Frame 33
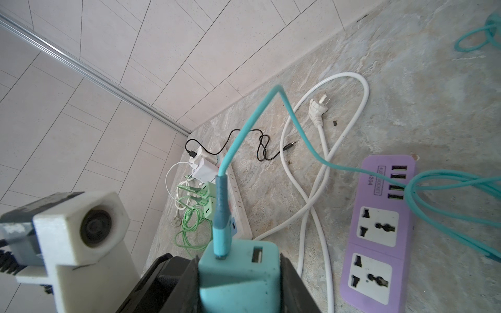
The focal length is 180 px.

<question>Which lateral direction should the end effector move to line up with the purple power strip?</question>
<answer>Right</answer>
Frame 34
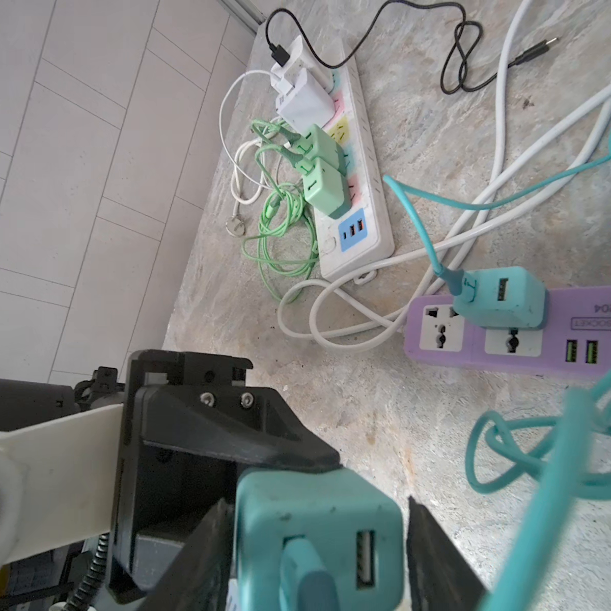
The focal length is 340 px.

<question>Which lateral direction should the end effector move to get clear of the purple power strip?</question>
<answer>Left</answer>
